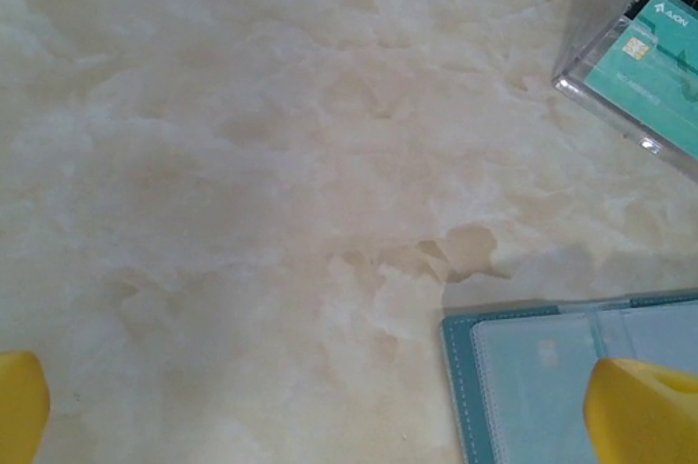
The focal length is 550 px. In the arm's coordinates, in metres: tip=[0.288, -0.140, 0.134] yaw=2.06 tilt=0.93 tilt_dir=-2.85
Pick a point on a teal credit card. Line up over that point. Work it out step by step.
Teal credit card: at (690, 84)
Spot straight below the gripper: (229, 417)
Error right in the image ≈ 0.223 m
Error up in the image ≈ 0.164 m
Image right, in the arm's axes = (cos(yaw), sin(yaw)) = (cos(2.06), sin(2.06)) = (-0.470, 0.883)
Image up, in the arm's axes = (-sin(yaw), cos(yaw)) = (-0.883, -0.470)
Move = error right × image right + error up × image up = 0.223 × (-0.470, 0.883) + 0.164 × (-0.883, -0.470) = (-0.250, 0.120) m
Target = tip + move = (0.288, -0.140) + (-0.250, 0.120) = (0.038, -0.020) m
Length of the move = √((-0.250)² + 0.120²) = 0.277 m
Already lined up (within 0.02 m)? 0.277 ≥ 0.02, so no
